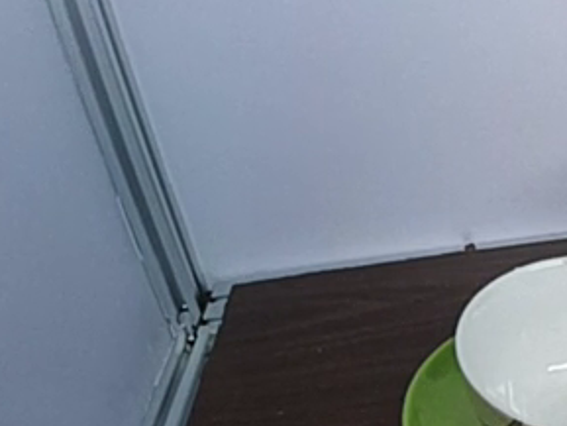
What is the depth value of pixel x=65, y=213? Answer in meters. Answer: 0.395 m
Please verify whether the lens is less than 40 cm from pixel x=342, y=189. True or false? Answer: false
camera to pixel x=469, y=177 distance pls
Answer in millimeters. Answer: 465 mm
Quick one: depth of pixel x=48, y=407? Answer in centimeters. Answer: 33.0 cm
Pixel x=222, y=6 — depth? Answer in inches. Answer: 17.3 in
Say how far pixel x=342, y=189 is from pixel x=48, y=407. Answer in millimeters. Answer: 258 mm
